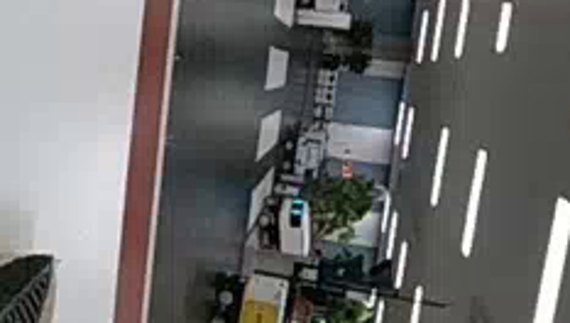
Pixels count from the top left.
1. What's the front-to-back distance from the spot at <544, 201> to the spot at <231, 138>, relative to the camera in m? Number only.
0.7
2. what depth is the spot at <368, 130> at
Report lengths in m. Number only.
13.5
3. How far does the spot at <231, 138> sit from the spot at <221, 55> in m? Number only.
1.1
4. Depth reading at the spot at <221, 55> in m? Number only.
4.2
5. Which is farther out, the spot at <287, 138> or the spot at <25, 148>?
spot at <287, 138>
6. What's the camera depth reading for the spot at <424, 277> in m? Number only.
8.8
